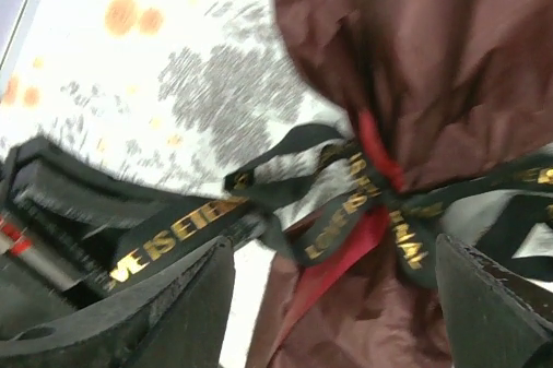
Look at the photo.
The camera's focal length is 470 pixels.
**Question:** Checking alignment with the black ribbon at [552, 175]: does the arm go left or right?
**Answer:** I'd say right.

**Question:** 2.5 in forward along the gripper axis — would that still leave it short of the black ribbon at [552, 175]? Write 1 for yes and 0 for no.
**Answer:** 1

